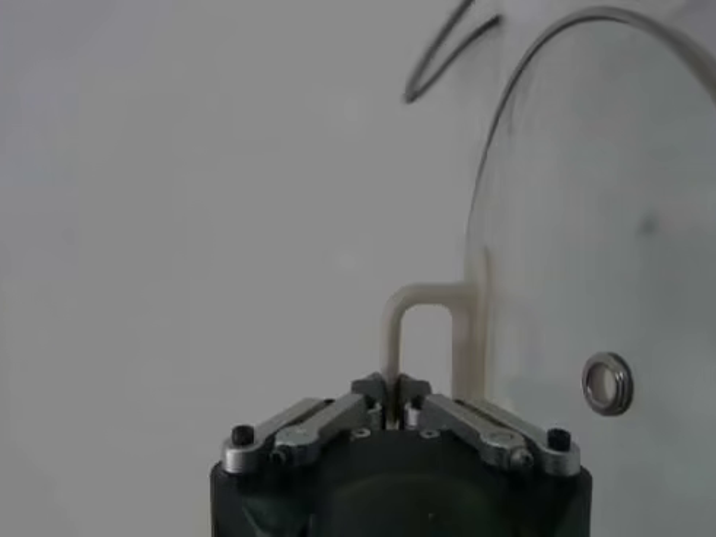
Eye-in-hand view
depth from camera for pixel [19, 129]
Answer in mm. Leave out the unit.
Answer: 487
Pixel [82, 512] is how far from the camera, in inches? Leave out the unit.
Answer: 21.5
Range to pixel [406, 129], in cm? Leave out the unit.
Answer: 49.6
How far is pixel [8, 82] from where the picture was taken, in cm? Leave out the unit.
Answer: 48.0
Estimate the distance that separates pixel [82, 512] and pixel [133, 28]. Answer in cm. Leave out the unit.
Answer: 53.1
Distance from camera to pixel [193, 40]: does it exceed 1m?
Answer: No.
